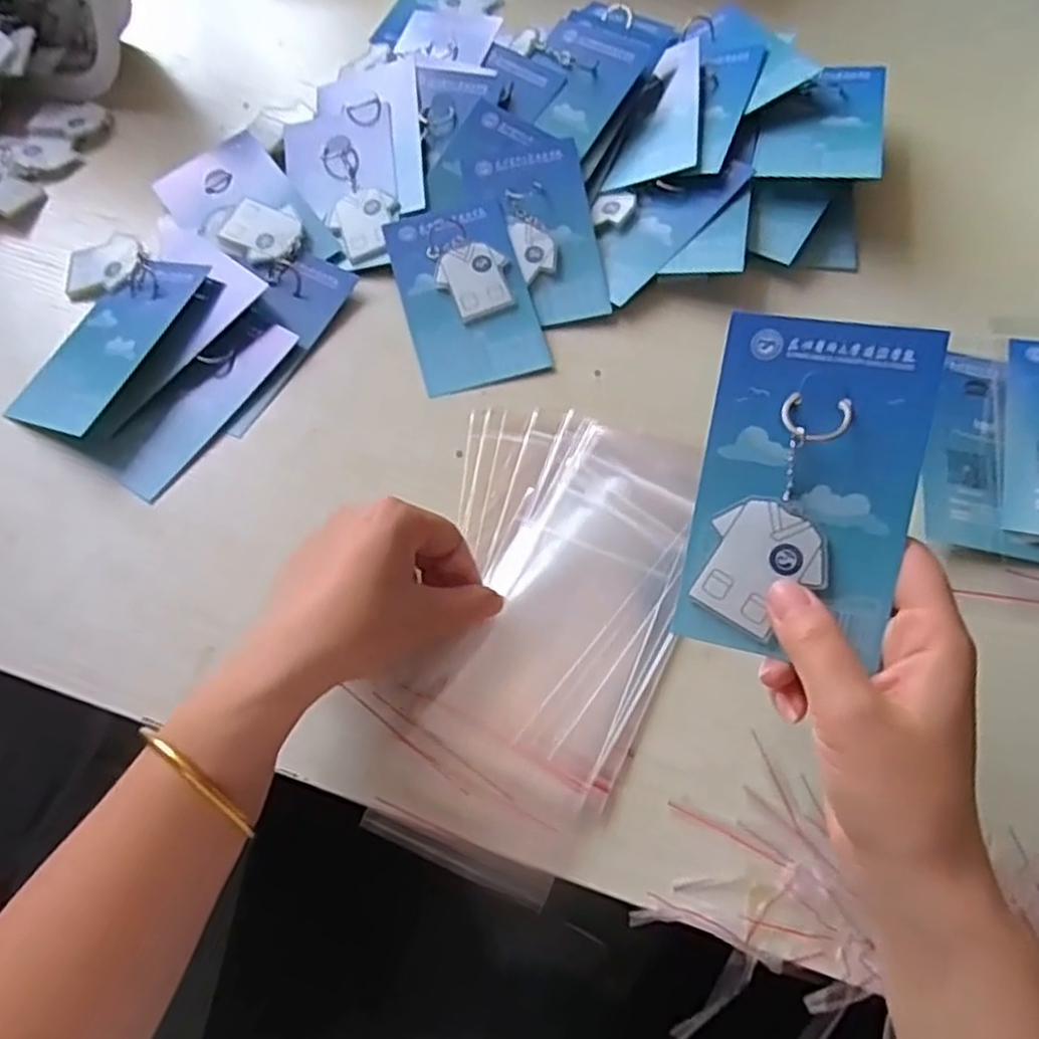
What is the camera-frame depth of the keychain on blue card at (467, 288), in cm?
48.9
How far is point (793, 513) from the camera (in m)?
0.297
